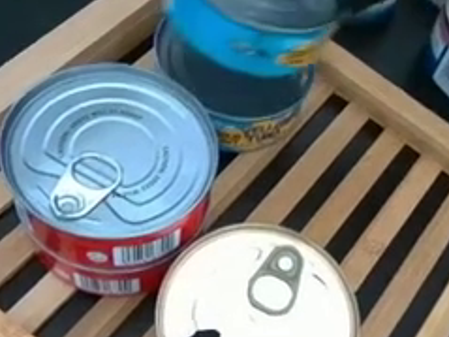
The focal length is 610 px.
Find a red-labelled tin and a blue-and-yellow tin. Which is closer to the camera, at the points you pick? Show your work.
Red-labelled tin: pixel (108, 168), depth ~ 24.8 cm
Blue-and-yellow tin: pixel (243, 93), depth ~ 29.6 cm
Comparison: 24.8 < 29.6
Closer: red-labelled tin
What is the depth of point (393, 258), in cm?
34.2
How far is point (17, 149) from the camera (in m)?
0.241
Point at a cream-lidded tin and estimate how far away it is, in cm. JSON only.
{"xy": [262, 320], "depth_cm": 25.8}
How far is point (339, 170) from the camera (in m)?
0.358
